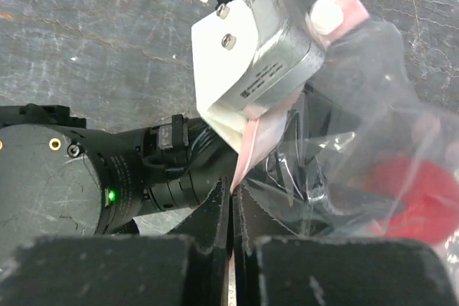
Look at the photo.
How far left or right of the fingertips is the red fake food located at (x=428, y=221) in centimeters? 17.4 centimetres right.
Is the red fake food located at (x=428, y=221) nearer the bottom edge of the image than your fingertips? Yes.
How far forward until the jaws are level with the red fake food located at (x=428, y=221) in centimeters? 3.7 centimetres.
